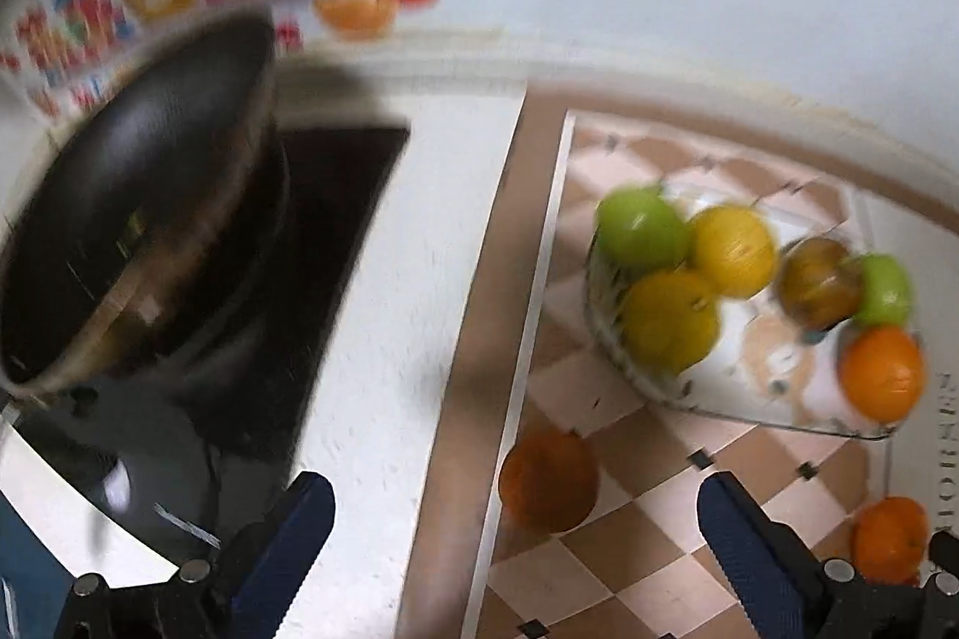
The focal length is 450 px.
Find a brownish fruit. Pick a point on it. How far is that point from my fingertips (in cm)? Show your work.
Where the fingertips would meet: at (512, 460), depth ≈ 13.1 cm
Brownish fruit: at (547, 479), depth ≈ 21.5 cm
Forward = object depth - fingertip depth = 21.5 - 13.1 = 8.4 cm
Right of the fingertips ≈ 1.7 cm
Down from the fingertips ≈ 3.2 cm
Distance = sqrt(forward^2 + right^2 + down^2) = sqrt(8.4^2 + 1.7^2 + 3.2^2) = 9.1 cm
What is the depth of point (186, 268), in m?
0.185
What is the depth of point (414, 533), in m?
0.254
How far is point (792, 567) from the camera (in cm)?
6.4
